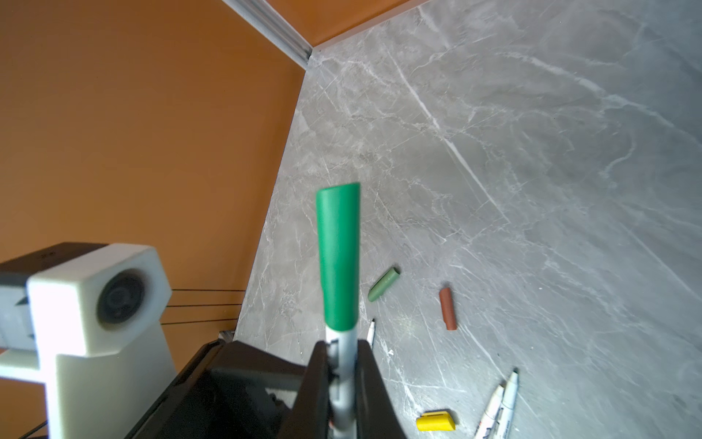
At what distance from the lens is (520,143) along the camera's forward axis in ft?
0.89

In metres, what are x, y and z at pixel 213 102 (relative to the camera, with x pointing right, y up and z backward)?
(-0.287, 0.228, -0.543)

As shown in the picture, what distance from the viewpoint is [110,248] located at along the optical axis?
0.10 metres

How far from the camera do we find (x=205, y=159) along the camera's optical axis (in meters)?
0.55

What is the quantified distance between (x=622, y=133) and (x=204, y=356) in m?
0.37

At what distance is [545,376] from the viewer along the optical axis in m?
0.22

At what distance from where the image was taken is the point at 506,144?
11.04 inches

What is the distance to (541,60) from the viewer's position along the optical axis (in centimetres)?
27.6

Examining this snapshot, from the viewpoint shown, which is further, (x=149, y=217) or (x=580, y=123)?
(x=149, y=217)

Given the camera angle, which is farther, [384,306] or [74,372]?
[384,306]

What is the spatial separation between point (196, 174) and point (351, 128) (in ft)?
1.16

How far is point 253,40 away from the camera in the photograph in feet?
1.91

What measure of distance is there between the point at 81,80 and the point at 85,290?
53.1 centimetres

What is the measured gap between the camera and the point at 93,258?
92 millimetres

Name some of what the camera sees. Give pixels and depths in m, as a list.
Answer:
- green-capped pen [338,284]: 0.067 m

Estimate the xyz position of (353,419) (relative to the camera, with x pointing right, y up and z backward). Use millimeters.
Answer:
(3, -64, -82)

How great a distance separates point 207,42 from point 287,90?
0.20 m

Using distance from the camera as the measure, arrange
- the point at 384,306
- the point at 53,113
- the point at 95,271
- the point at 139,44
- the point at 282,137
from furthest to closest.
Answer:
the point at 282,137
the point at 139,44
the point at 53,113
the point at 384,306
the point at 95,271
